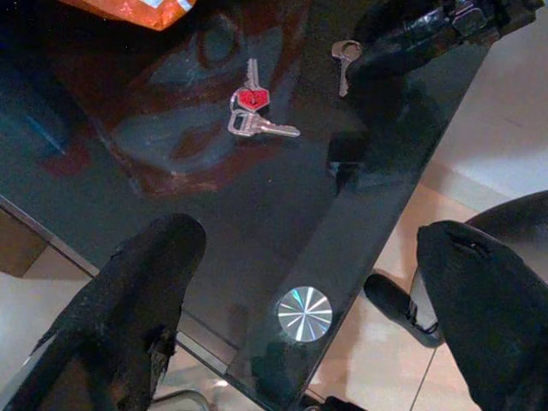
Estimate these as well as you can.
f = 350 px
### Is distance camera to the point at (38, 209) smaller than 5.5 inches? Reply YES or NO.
NO

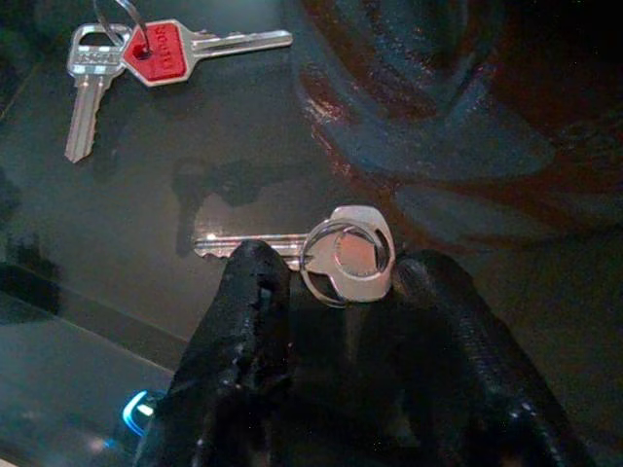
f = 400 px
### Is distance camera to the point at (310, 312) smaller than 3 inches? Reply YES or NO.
NO

